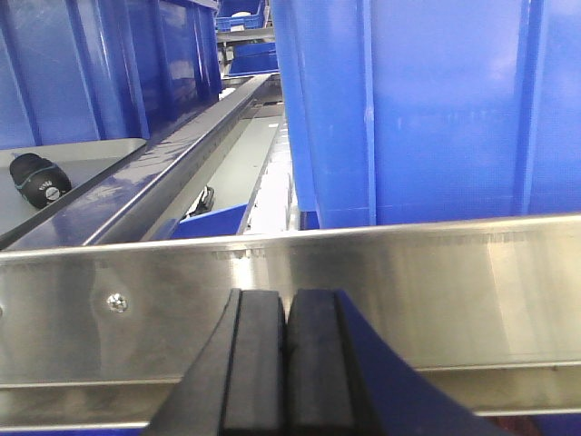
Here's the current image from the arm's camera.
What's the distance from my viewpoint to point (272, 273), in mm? Looks like 200 millimeters.
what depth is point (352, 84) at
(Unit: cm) Approximately 20.1 centimeters.
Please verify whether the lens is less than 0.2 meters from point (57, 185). No.
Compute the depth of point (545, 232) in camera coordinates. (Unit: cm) 19.1 centimeters, roughly.
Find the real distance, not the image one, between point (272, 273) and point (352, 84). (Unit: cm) Roughly 9.2 centimeters.
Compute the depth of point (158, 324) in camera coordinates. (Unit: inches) Maybe 7.9 inches.
